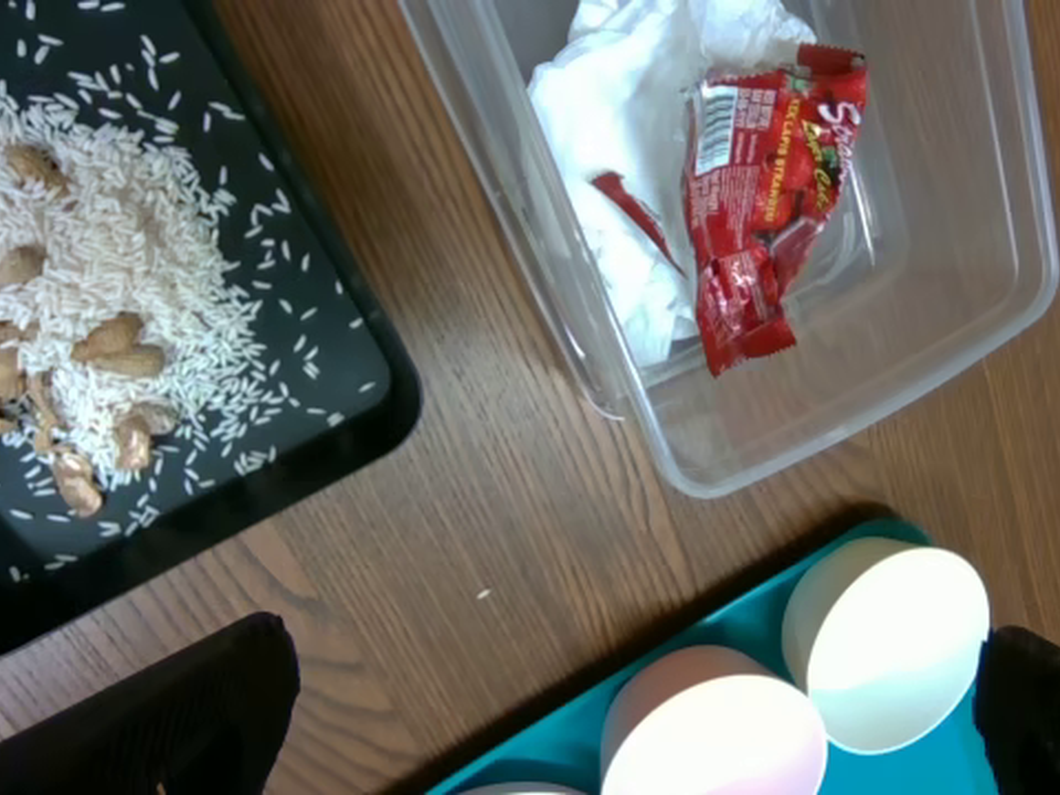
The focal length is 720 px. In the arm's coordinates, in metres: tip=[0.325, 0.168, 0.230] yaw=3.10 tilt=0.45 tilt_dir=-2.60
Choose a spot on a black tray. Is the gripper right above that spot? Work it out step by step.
Black tray: pixel (65, 564)
Spot straight below the gripper: (432, 366)
Offset right in the picture ≈ -0.141 m
Offset up in the picture ≈ -0.071 m
Picture right, in the arm's axes = (cos(yaw), sin(yaw)) = (cos(3.10), sin(3.10)) = (-0.999, 0.042)
Picture up, in the arm's axes = (-sin(yaw), cos(yaw)) = (-0.042, -0.999)
Move = offset right × picture right + offset up × picture up = -0.141 × (-0.999, 0.042) + (-0.071) × (-0.042, -0.999) = (0.144, 0.065) m
Target = tip + move = (0.325, 0.168) + (0.144, 0.065) = (0.469, 0.233) m
Length of the move = √(0.144² + 0.065²) = 0.158 m
Lined up (within 0.02 m)? 0.158 ≥ 0.02, so no
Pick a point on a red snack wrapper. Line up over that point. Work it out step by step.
Red snack wrapper: pixel (776, 122)
Spot straight below the gripper: (432, 366)
Offset right in the picture ≈ 0.124 m
Offset up in the picture ≈ 0.098 m
Picture right, in the arm's axes = (cos(yaw), sin(yaw)) = (cos(3.10), sin(3.10)) = (-0.999, 0.042)
Picture up, in the arm's axes = (-sin(yaw), cos(yaw)) = (-0.042, -0.999)
Move = offset right × picture right + offset up × picture up = 0.124 × (-0.999, 0.042) + 0.098 × (-0.042, -0.999) = (-0.128, -0.093) m
Target = tip + move = (0.325, 0.168) + (-0.128, -0.093) = (0.197, 0.075) m
Length of the move = √((-0.128)² + (-0.093)²) = 0.158 m
Lined up already (within 0.02 m)? 0.158 ≥ 0.02, so no
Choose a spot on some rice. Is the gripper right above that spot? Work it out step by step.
Rice: pixel (138, 263)
Spot straight below the gripper: (432, 366)
Offset right in the picture ≈ -0.102 m
Offset up in the picture ≈ 0.044 m
Picture right, in the arm's axes = (cos(yaw), sin(yaw)) = (cos(3.10), sin(3.10)) = (-0.999, 0.042)
Picture up, in the arm's axes = (-sin(yaw), cos(yaw)) = (-0.042, -0.999)
Move = offset right × picture right + offset up × picture up = -0.102 × (-0.999, 0.042) + 0.044 × (-0.042, -0.999) = (0.100, -0.048) m
Target = tip + move = (0.325, 0.168) + (0.100, -0.048) = (0.425, 0.120) m
Length of the move = √(0.100² + (-0.048)²) = 0.111 m
Lined up (within 0.02 m)? 0.111 ≥ 0.02, so no
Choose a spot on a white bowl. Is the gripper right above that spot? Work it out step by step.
White bowl: pixel (888, 606)
Spot straight below the gripper: (432, 366)
Offset right in the picture ≈ 0.217 m
Offset up in the picture ≈ -0.128 m
Picture right, in the arm's axes = (cos(yaw), sin(yaw)) = (cos(3.10), sin(3.10)) = (-0.999, 0.042)
Picture up, in the arm's axes = (-sin(yaw), cos(yaw)) = (-0.042, -0.999)
Move = offset right × picture right + offset up × picture up = 0.217 × (-0.999, 0.042) + (-0.128) × (-0.042, -0.999) = (-0.211, 0.137) m
Target = tip + move = (0.325, 0.168) + (-0.211, 0.137) = (0.114, 0.305) m
Length of the move = √((-0.211)² + 0.137²) = 0.252 m
Lined up (within 0.02 m)? 0.252 ≥ 0.02, so no
